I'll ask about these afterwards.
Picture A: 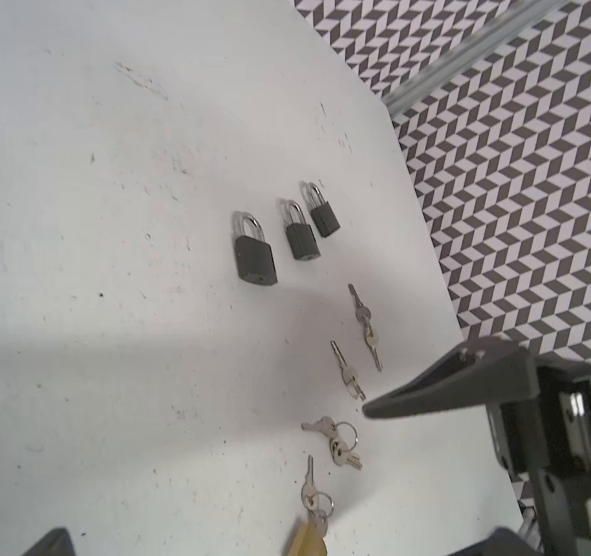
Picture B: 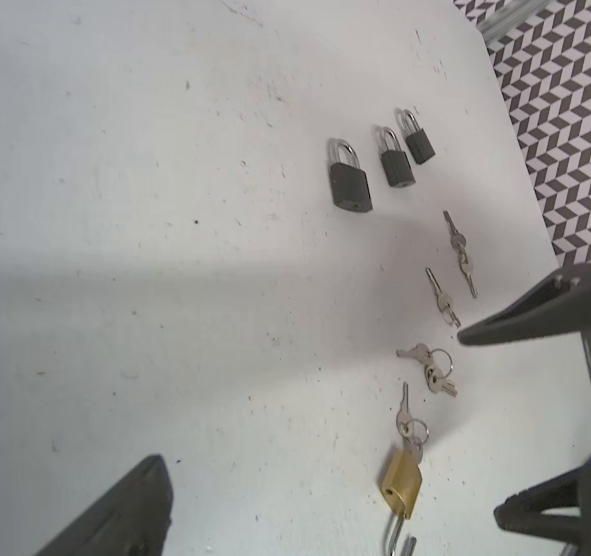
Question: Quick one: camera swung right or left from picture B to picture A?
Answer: right

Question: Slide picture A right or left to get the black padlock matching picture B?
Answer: right

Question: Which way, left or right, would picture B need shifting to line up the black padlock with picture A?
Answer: left

